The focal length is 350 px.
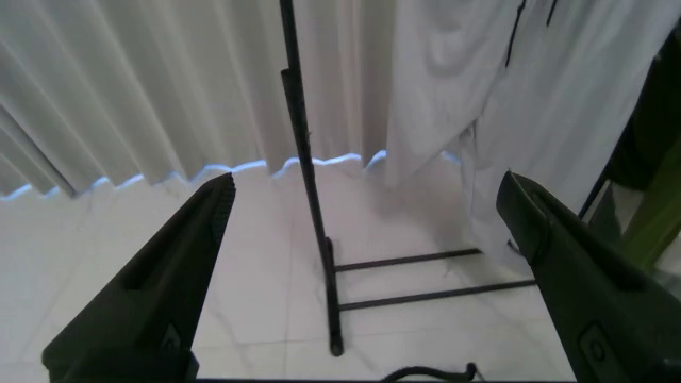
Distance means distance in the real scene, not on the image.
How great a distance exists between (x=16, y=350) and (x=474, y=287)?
1.47 meters

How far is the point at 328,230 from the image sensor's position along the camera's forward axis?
1.34m

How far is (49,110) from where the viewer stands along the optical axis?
130.9 centimetres

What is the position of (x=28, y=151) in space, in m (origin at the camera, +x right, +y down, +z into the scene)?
(-1.265, -0.170, 1.390)

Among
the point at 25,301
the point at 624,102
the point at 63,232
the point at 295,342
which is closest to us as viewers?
the point at 624,102

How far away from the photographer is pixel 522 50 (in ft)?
1.89

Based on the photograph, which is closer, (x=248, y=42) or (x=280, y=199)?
(x=248, y=42)

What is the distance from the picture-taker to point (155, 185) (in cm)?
162.8

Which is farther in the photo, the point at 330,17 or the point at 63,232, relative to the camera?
the point at 63,232

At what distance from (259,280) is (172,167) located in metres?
0.75

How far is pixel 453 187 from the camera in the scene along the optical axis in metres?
1.46

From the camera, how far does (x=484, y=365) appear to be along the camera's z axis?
3.100ft

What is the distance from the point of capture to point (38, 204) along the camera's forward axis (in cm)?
159.3

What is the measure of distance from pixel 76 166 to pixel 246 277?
99.1 cm

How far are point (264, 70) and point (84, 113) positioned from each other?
0.73 meters

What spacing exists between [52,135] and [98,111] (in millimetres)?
243

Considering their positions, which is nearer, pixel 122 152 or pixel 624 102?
pixel 624 102

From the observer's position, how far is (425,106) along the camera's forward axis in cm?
79.2

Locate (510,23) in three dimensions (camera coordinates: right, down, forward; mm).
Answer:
(282, -279, 562)

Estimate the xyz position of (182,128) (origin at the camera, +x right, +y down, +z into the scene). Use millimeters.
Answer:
(-660, -276, 1455)

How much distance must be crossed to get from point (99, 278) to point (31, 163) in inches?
25.73

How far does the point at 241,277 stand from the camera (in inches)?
48.11

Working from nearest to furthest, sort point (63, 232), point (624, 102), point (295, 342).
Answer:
point (624, 102), point (295, 342), point (63, 232)
